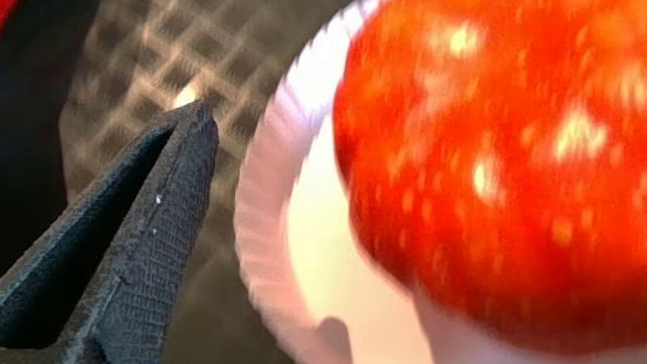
- Would you say the spot at <559, 232> sits under 40 mm away from the camera?
- no
- farther from camera: the red fruit @ <563, 114> or the white paper cup @ <348, 309>? Tell me briefly.
- It would be the white paper cup.
- what depth is the spot at <497, 89> at
Roughly is fine. Tell me briefly.
- The spot at <497, 89> sits about 105 mm away.
- Is it the case that the spot at <325, 249> lies farther from the camera than the spot at <483, 261>?
- yes
- Which of the spot at <61, 60> and the spot at <594, 75> is the camera farther from? Tell me briefly.
- the spot at <61, 60>
